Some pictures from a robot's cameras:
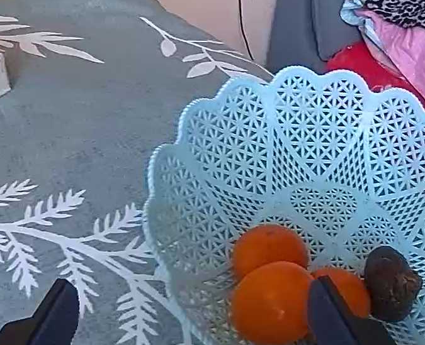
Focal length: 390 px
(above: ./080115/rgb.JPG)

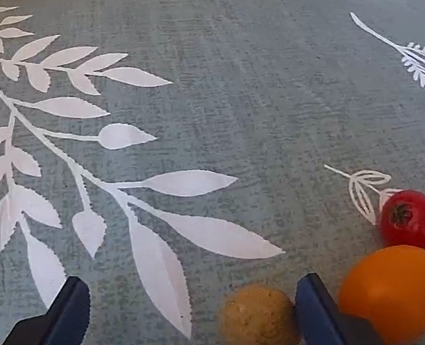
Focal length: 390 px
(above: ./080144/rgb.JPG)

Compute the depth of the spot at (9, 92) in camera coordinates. around 0.210 m
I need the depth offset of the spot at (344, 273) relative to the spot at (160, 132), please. around -0.045 m
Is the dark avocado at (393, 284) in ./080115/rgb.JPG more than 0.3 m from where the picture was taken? no
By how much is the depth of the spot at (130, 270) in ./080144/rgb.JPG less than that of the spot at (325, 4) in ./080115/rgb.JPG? 1.164 m
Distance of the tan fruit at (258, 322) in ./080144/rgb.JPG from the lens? around 0.115 m
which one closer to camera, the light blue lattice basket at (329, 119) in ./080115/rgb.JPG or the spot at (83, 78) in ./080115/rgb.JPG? the light blue lattice basket at (329, 119) in ./080115/rgb.JPG
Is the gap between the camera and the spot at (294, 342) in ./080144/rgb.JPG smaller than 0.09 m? no
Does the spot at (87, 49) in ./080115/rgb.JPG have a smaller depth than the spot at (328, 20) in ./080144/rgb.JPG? no
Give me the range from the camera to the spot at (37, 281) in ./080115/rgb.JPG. around 0.192 m
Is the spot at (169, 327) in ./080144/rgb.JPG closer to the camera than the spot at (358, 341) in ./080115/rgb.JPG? no
